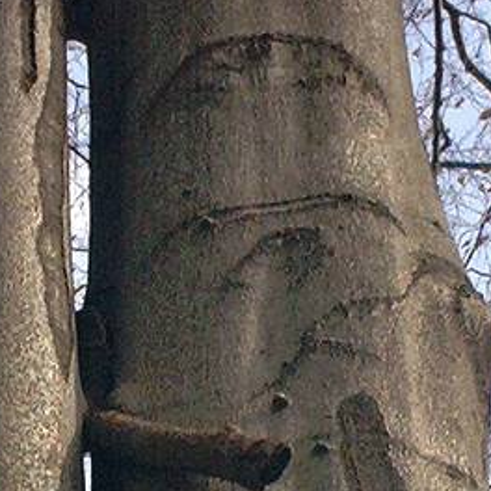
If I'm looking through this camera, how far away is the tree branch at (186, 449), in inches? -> Approximately 140.5in.
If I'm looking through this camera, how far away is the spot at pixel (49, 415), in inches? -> Approximately 140.7in.
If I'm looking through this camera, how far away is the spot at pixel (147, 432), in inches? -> Approximately 142.3in.
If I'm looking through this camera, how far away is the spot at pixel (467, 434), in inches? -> Approximately 147.4in.
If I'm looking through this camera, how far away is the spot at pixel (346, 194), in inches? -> Approximately 151.0in.
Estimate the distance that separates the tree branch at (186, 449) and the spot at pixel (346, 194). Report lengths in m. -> Approximately 0.507m.
